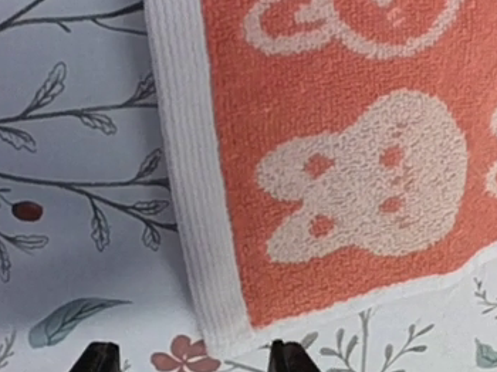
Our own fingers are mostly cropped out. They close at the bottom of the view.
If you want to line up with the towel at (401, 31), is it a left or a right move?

For the towel at (401, 31), it's right.

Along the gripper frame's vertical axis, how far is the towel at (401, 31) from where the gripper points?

The gripper should go 5.6 cm up.

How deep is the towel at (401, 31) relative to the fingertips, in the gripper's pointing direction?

The towel at (401, 31) is 5.6 cm ahead.

